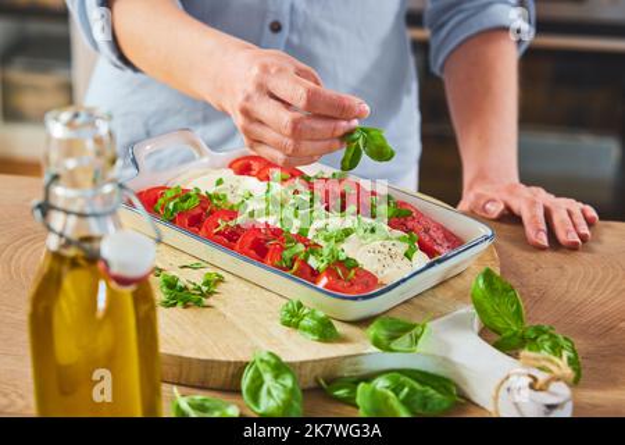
Operator: Is the bottle cap small enough across to fit a 1.6cm opening?
Robot: no
Operator: Checking: how far is the bottle cap from my camera right now in cm?
Robot: 93cm
Operator: Tell me the width of the glass olive oil bottle in the real world. Give it in cm.
Robot: 7cm
Operator: Estimate the physical length of the basil sprig located at x=396, y=394 from the picture. Give it in cm.
Robot: 9cm
Operator: From this vantage point, how far off is the basil sprig located at x=396, y=394 in cm?
Robot: 110cm
